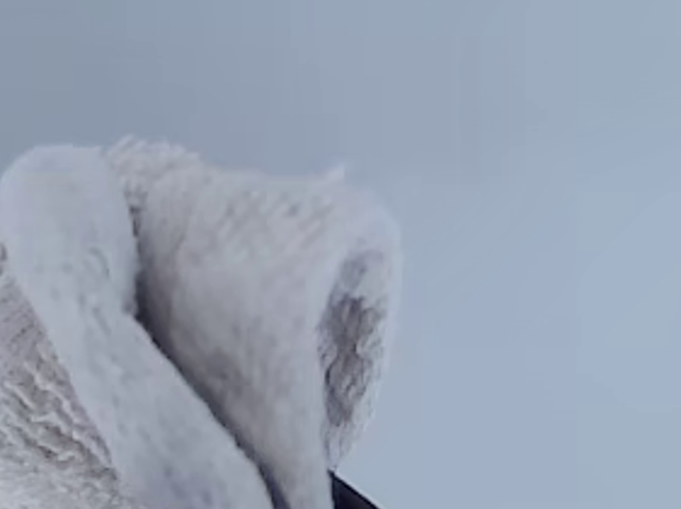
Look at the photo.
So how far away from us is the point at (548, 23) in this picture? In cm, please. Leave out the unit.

17.6

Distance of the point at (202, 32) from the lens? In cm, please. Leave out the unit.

18.0

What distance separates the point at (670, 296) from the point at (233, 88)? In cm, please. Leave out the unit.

6.6

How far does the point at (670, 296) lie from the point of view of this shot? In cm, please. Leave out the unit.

17.7

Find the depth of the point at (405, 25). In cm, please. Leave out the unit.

17.8

